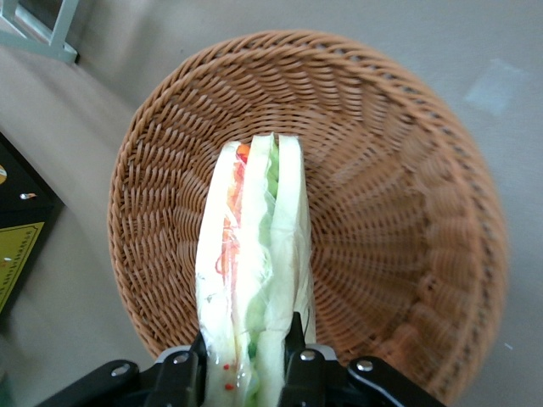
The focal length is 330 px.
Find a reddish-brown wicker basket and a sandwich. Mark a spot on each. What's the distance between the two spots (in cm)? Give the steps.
Reddish-brown wicker basket: pixel (383, 170), depth ~ 23.5 cm
Sandwich: pixel (254, 254), depth ~ 13.7 cm
Offset across the image ~ 9.8 cm
Depth offset = 23.5 - 13.7 = 9.8 cm
Total distance = sqrt(offset across the image**2 + depth offset**2) = sqrt(9.8**2 + 9.8**2) = 13.9 cm
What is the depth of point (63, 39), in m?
0.331
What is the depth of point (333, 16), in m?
0.249
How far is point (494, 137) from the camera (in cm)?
21.9
